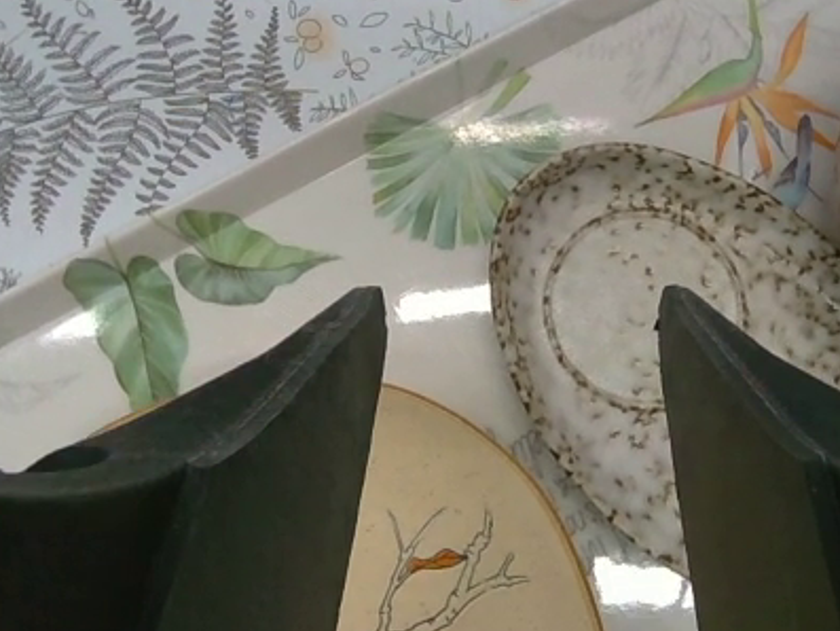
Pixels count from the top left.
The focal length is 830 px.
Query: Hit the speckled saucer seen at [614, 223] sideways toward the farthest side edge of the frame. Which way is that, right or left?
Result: left
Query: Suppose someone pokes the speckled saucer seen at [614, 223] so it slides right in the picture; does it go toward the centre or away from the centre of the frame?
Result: away from the centre
